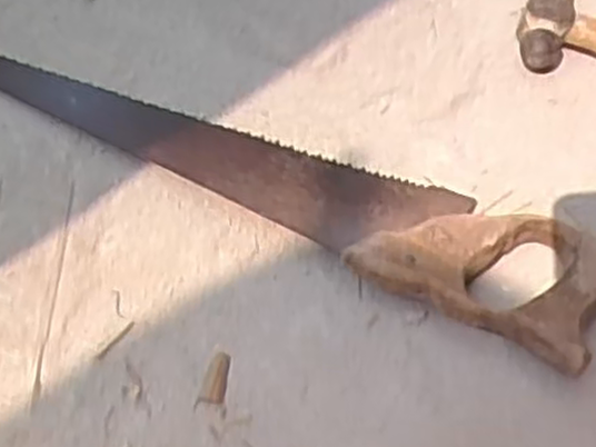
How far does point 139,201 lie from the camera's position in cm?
48.7

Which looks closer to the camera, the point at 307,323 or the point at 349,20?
the point at 307,323

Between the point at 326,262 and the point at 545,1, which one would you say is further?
the point at 545,1

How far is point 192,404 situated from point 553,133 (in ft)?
0.877

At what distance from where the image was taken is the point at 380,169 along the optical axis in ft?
1.620

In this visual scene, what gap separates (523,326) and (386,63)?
205 millimetres

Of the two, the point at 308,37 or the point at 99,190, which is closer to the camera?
the point at 99,190

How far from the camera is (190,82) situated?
533 millimetres

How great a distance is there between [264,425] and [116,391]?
7.9cm

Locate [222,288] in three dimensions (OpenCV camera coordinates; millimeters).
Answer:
(-41, 35, 455)

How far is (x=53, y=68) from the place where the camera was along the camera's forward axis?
0.530 m

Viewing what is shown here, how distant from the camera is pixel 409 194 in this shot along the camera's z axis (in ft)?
1.567

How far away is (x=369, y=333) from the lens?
17.50 inches

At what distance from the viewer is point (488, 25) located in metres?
0.553

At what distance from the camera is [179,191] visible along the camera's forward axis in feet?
1.597

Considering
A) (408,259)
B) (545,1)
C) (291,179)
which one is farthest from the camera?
(545,1)

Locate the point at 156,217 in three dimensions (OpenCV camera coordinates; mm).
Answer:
(-82, -4, 483)

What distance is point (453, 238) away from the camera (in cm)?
44.3

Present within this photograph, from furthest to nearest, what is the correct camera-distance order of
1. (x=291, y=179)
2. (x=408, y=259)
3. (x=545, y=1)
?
(x=545, y=1)
(x=291, y=179)
(x=408, y=259)

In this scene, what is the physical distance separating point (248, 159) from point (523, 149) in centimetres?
16.4

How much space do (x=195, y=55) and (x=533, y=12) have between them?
0.710 feet

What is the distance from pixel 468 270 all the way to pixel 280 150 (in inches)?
5.23

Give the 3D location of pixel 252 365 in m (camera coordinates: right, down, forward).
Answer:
(-0.024, 0.074, 0.437)
